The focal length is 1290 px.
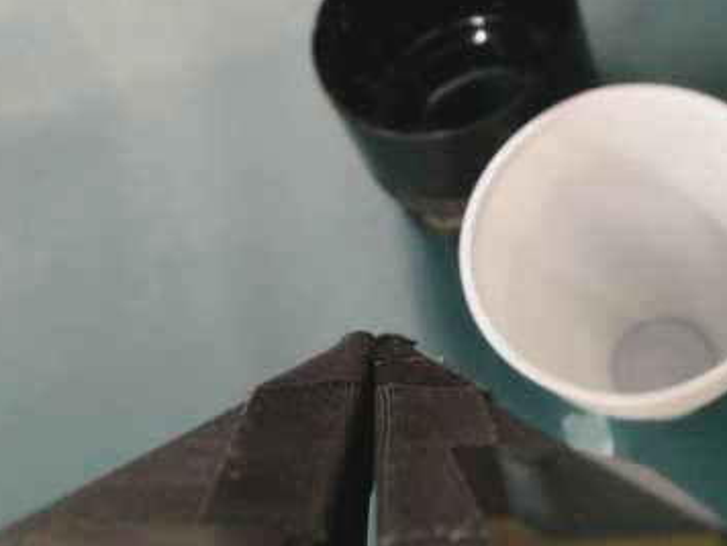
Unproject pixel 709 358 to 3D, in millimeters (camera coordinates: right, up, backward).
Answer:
(93, -23, -340)

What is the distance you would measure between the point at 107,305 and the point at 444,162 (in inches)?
5.13

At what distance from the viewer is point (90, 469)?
1.268 feet

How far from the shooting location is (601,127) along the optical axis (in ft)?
1.021

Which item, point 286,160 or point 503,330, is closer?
point 503,330

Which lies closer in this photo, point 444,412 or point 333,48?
point 444,412

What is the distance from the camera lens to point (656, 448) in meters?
0.332

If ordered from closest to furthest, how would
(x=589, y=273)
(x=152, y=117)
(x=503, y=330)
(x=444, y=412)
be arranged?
(x=444, y=412), (x=503, y=330), (x=589, y=273), (x=152, y=117)

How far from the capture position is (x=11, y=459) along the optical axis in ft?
1.304

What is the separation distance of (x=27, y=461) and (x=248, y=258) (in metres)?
0.092

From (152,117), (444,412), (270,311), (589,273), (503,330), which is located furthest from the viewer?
(152,117)

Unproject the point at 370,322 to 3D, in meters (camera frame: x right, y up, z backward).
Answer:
(0.002, -0.014, -0.377)

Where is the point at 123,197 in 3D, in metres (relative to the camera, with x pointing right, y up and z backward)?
(-0.079, 0.025, -0.430)

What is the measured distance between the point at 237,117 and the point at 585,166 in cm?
14.8

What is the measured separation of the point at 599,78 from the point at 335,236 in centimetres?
9.3

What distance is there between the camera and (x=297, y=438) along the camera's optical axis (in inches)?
3.56

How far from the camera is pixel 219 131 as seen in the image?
430mm

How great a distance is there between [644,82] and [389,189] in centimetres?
8.4

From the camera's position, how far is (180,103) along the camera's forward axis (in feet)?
1.444

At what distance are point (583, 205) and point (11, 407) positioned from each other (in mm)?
194

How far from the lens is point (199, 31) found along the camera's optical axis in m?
0.452

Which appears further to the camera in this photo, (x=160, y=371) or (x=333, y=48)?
(x=160, y=371)

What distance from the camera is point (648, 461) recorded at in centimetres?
33.2
